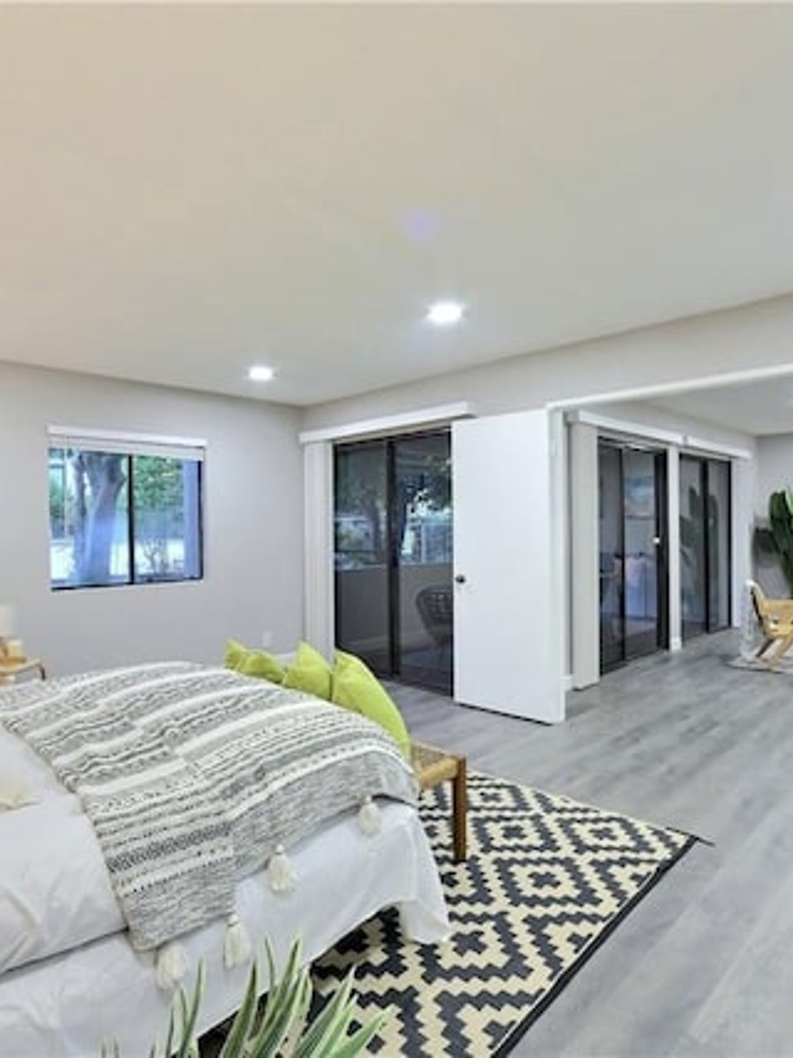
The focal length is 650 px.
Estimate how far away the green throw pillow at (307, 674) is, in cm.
262.3
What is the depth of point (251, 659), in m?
2.885
